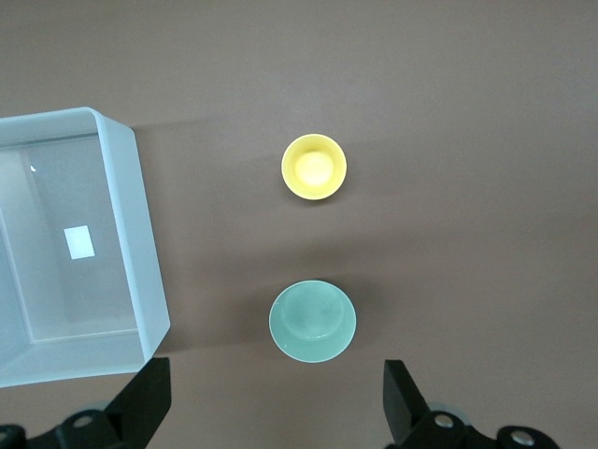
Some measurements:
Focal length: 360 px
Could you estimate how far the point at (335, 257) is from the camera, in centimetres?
53.3 centimetres
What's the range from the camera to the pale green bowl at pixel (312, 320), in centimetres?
55.2 centimetres
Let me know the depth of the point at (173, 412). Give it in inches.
22.7 inches
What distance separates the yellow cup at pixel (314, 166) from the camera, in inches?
19.9 inches
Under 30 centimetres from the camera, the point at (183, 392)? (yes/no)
No
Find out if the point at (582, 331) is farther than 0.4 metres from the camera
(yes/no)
Yes
